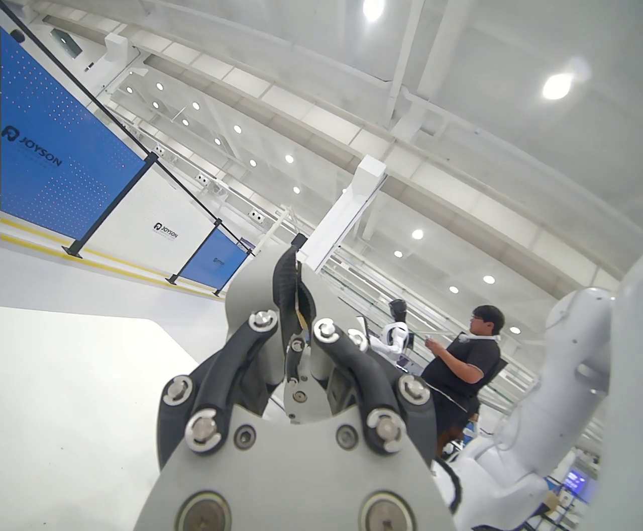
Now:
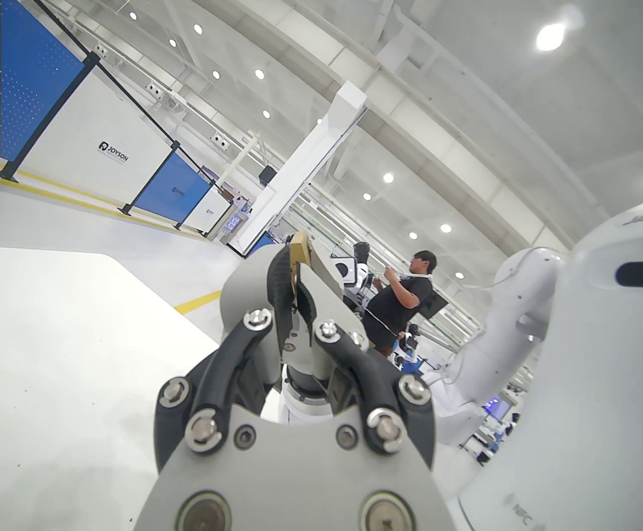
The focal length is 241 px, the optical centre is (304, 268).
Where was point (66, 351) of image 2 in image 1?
[100, 411]
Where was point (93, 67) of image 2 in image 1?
[152, 163]
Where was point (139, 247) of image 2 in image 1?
[181, 314]
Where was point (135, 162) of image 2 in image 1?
[183, 238]
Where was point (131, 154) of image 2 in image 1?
[180, 232]
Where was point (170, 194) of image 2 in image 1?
[211, 264]
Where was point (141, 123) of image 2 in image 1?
[190, 206]
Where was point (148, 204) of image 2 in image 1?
[192, 274]
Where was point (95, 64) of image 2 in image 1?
[154, 161]
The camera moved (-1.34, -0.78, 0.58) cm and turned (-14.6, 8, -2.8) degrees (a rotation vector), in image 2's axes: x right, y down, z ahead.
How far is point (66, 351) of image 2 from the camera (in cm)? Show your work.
In image 1: (100, 411)
Lens distortion: too large to triangulate
Depth by eye ≈ 30.8 cm
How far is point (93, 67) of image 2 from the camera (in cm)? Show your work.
In image 1: (152, 163)
Lens distortion: too large to triangulate
Depth by eye ≈ 166.2 cm
